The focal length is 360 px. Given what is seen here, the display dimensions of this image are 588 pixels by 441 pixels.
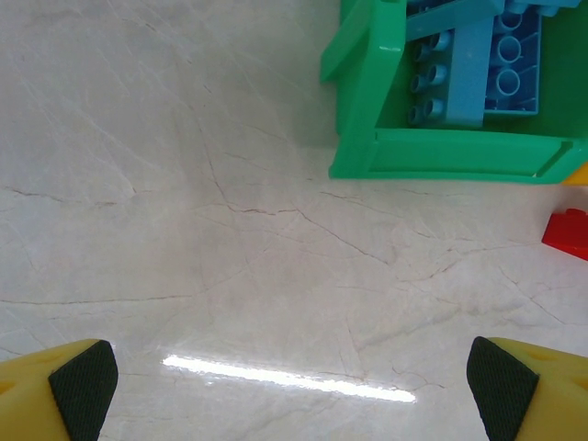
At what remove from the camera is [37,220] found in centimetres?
17.1

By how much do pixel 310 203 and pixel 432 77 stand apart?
0.085 meters

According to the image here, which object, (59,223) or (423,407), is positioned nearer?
(59,223)

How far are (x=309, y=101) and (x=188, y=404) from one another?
0.171 meters

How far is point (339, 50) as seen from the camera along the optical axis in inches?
6.03

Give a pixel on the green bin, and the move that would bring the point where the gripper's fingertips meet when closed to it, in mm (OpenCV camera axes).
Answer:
[441,152], offset (66, -66, 65)

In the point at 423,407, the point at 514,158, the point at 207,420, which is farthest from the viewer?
the point at 423,407

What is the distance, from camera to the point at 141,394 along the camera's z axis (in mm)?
184

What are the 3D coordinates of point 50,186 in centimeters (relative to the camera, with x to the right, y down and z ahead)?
(-11.4, -1.7, 17.1)

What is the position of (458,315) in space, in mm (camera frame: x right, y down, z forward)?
(100, 55, 210)

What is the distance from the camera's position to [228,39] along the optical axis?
17.9cm

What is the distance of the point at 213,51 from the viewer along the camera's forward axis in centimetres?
17.9

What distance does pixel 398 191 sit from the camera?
199 millimetres

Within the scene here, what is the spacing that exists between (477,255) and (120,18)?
227 millimetres

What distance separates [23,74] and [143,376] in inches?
6.16

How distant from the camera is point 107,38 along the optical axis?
170 millimetres

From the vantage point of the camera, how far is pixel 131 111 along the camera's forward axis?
0.174 metres

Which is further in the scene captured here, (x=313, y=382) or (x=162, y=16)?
(x=313, y=382)
